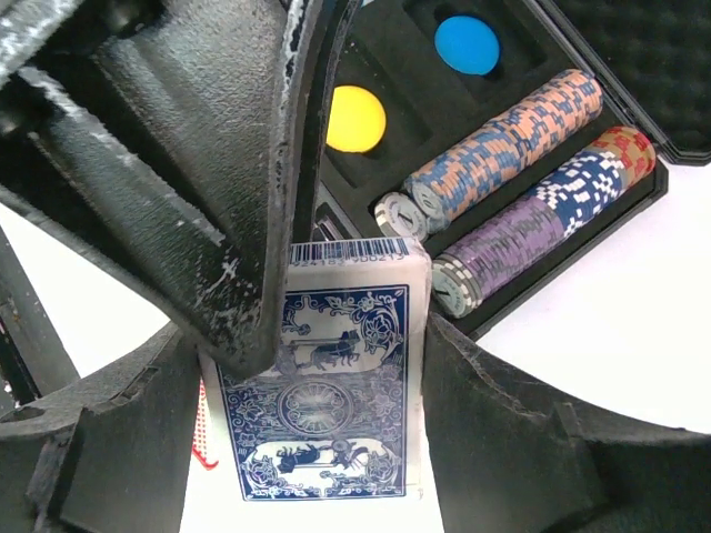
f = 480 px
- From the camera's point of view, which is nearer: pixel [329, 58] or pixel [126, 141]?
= pixel [126, 141]
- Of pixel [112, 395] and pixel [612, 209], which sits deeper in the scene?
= pixel [612, 209]
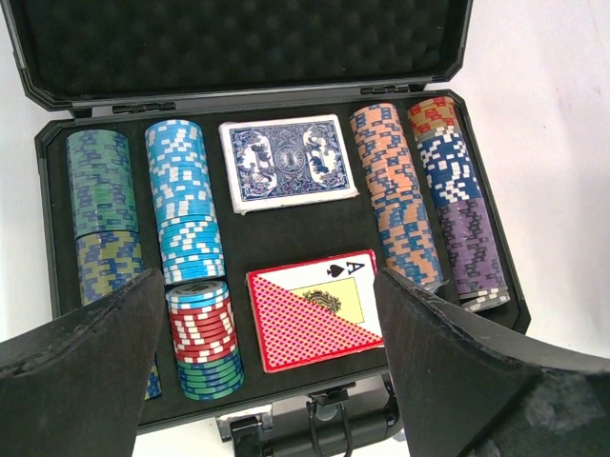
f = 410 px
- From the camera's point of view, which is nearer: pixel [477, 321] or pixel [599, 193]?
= pixel [477, 321]
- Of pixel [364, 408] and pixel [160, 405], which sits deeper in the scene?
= pixel [364, 408]
